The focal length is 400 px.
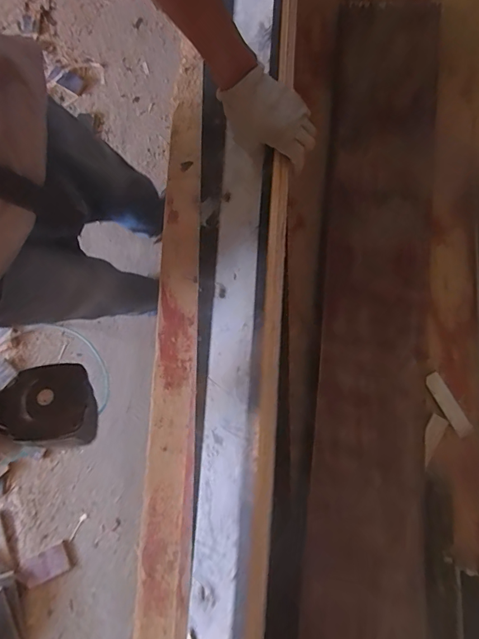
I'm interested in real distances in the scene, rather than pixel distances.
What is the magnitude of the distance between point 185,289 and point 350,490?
40.2cm

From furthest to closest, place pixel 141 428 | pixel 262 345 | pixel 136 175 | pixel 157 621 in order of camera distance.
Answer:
1. pixel 141 428
2. pixel 136 175
3. pixel 157 621
4. pixel 262 345

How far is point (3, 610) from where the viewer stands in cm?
145.5

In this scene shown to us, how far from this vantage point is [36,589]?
56.88 inches

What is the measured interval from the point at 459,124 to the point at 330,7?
0.33 meters

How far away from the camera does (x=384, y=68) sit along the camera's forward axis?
0.61 metres

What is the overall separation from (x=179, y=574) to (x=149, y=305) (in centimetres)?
57.0

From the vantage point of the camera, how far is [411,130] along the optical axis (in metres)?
0.60

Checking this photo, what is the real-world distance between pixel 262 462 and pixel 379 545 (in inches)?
8.77

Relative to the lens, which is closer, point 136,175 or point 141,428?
point 136,175

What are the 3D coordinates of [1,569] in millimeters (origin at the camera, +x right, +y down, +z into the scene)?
(-745, 739, 1457)

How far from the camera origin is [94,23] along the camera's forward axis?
4.449 feet

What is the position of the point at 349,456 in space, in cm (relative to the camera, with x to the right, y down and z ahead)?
(16.0, 18.4, 64.3)

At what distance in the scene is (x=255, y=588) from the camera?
1.796ft

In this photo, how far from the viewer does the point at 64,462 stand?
1.46 metres

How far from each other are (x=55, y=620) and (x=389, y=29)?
1.81 meters

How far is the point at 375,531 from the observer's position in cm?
63.6

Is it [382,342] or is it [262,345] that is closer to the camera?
[262,345]

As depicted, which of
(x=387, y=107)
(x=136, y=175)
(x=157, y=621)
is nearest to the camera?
(x=387, y=107)

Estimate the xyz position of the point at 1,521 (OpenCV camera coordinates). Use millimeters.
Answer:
(-774, 613, 1481)

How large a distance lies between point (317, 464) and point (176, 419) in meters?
0.24

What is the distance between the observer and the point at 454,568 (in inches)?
26.52

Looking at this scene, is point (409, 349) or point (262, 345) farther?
point (409, 349)
